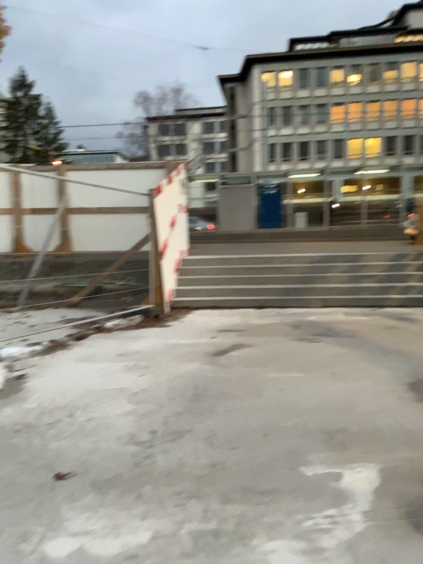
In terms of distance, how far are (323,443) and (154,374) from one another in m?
1.86

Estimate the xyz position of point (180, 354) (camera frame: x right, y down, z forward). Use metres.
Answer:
(-0.32, 0.84, 4.97)

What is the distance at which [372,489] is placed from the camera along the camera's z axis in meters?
2.50

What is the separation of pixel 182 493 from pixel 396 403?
1.90 meters

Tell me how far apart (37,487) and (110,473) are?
1.32ft

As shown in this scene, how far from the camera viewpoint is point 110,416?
3512 millimetres

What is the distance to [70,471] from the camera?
9.10 feet

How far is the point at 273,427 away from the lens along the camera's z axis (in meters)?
3.26

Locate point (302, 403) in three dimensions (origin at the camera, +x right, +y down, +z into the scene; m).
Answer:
(0.71, 0.99, 3.64)

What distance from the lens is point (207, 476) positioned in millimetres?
2688

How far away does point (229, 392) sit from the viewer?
391cm

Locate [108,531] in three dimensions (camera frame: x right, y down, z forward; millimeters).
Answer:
(-490, 1219, 2236)

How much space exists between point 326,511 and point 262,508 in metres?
0.32

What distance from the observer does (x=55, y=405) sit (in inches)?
148

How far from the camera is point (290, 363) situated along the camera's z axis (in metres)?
4.55

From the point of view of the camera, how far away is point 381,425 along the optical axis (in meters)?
3.23
